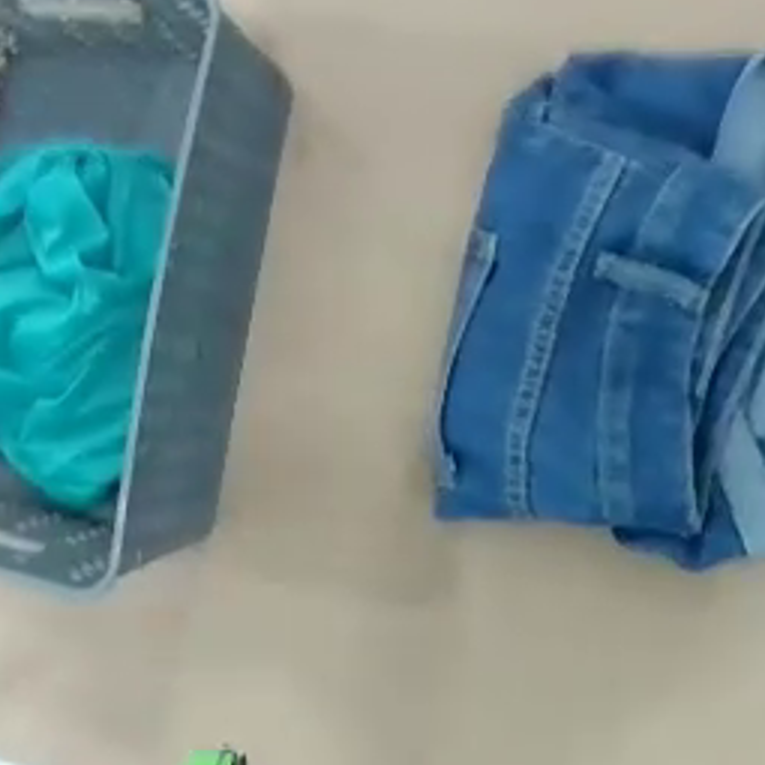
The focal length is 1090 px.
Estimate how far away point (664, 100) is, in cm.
53.8
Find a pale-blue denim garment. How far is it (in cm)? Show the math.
Position in the image: (640, 352)
Edges: (620, 537), (677, 57)
Apparent size = sqrt((677 - 620)^2 + (537 - 57)^2) = 483 px
True size ≈ 24.8 cm
Depth = focal length * true size / apparent size = 1090 * 24.8 / 483 = 56.0 cm
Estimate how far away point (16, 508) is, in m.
0.60
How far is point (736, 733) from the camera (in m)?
0.56
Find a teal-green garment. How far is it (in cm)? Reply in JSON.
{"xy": [55, 235], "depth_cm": 49.9}
